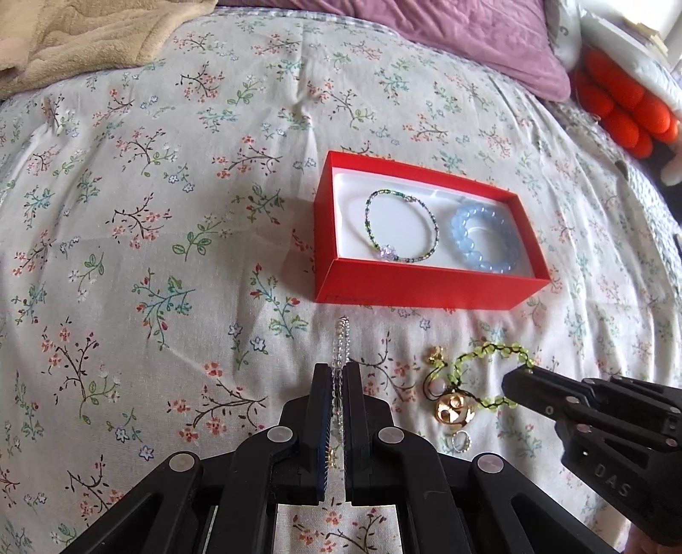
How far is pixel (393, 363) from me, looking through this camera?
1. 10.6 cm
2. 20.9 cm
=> 2.
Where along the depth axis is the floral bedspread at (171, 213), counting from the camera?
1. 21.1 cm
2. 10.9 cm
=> 1.
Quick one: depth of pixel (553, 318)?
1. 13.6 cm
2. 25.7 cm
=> 2.
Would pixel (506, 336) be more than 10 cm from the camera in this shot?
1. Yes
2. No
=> 1.
